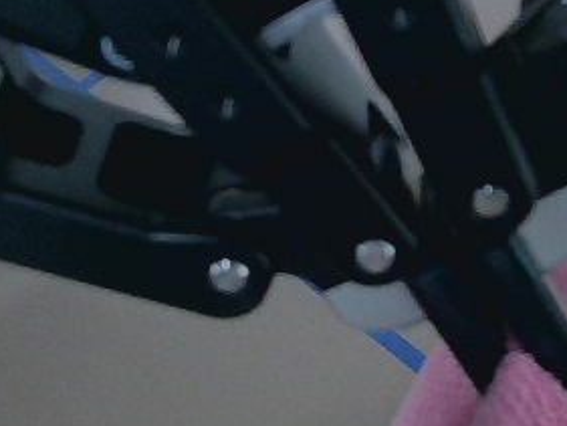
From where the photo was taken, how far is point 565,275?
0.533 ft

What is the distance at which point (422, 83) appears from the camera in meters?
0.103

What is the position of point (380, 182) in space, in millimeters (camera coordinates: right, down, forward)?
(12, -4, 115)

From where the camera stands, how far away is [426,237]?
0.397 ft

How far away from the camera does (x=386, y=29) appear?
0.099 m

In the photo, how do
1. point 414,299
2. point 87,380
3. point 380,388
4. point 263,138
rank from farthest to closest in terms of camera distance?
point 87,380, point 380,388, point 414,299, point 263,138

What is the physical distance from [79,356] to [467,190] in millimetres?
383

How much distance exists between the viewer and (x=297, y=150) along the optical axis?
0.109m

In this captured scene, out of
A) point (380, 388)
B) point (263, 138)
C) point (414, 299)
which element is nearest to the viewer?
point (263, 138)

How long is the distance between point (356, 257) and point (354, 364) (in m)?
0.328

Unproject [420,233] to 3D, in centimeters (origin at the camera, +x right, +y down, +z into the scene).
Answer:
(1.8, 0.3, 12.0)

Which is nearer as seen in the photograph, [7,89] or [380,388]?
[7,89]

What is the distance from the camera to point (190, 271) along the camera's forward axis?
0.123 metres

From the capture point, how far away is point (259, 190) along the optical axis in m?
0.114

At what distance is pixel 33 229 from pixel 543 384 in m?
0.076

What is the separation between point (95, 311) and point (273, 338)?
0.313 feet

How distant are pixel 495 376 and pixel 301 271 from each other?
0.124ft

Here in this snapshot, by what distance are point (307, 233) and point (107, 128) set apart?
30mm

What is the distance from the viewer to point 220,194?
12.2 cm

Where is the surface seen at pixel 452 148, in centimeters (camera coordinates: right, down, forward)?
(2.0, -0.8, 11.0)

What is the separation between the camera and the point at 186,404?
44.3 cm

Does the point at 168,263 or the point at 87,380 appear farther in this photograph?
the point at 87,380

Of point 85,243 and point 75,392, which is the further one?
point 75,392
